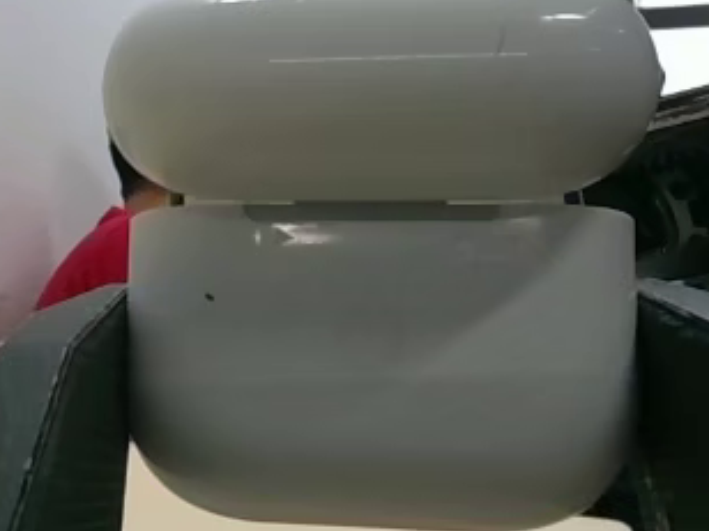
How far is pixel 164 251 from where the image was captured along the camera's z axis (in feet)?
0.30

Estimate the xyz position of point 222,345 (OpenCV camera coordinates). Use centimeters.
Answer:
(-1.3, 0.8, 8.9)

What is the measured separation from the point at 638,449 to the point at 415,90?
43 millimetres

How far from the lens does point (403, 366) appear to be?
0.09 m

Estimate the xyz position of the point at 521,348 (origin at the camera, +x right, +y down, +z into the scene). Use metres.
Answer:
(0.015, 0.008, 0.088)

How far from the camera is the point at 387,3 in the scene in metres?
0.08

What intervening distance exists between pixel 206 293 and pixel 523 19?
0.129 feet

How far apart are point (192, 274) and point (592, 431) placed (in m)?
0.04

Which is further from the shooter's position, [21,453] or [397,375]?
[397,375]

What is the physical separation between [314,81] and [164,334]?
29mm

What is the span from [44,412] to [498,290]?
43mm

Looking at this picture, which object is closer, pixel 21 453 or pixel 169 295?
pixel 21 453

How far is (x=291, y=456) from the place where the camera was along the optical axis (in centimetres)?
8.9

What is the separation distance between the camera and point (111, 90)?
3.36 inches

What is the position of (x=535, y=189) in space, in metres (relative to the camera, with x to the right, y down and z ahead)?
(0.017, -0.007, 0.088)

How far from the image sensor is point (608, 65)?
8.2 centimetres

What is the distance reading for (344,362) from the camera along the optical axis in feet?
0.29

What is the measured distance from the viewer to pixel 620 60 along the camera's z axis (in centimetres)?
8.3

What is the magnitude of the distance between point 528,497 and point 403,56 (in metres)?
0.04

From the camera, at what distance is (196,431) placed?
0.09 m
